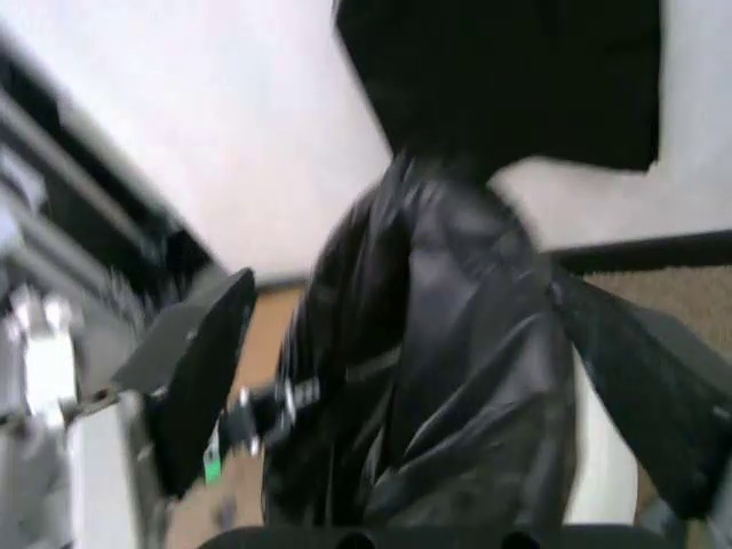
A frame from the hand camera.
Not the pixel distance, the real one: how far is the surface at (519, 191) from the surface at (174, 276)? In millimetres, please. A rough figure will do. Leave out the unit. 1125
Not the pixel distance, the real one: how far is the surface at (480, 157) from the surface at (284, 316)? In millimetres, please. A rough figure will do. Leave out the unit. 527
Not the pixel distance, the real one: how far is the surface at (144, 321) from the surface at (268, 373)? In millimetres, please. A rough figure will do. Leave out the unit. 765
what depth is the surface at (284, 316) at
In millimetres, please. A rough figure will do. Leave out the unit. 856
